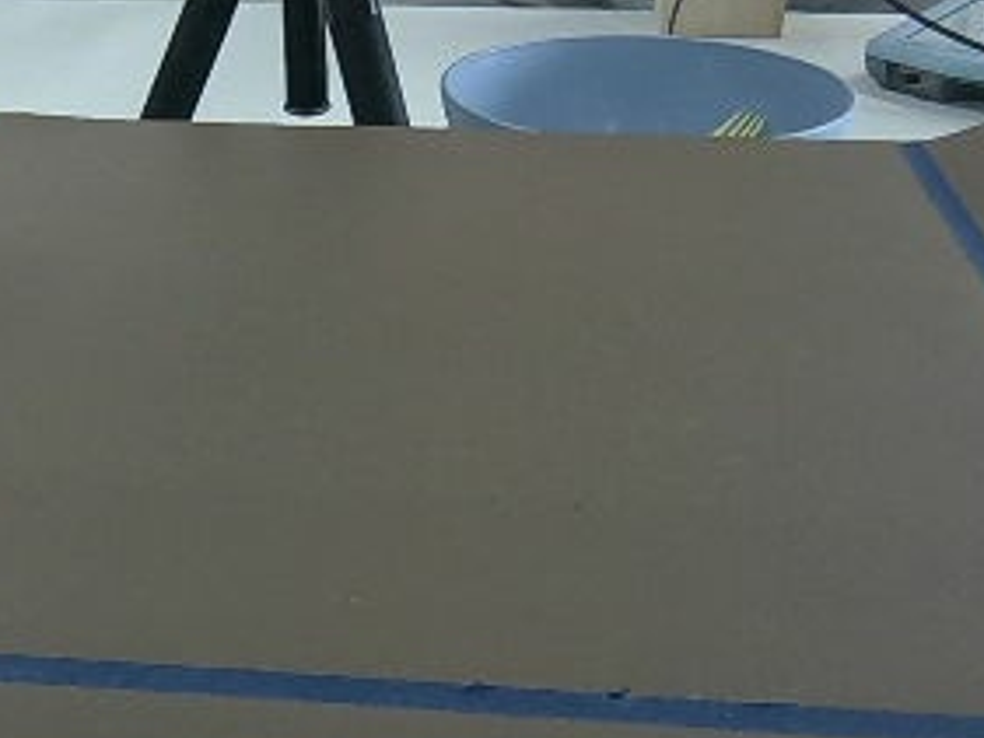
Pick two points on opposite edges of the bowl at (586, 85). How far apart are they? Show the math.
True size ≈ 19.6 cm
Edge pixels: (442, 80), (849, 90)
Size in the image = √((849 - 442)² + (90 - 80)²) = 407 px
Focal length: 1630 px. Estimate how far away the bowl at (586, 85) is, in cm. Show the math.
Depth = focal length · true size / size in the image = 1630 · 19.6 / 407 = 78.5 cm
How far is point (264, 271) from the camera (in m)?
0.557
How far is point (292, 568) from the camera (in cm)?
38.9
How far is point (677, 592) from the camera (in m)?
0.379
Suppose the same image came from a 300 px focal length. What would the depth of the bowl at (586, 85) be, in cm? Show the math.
Depth = focal length · true size / size in the image = 300 · 19.6 / 407 = 14.4 cm
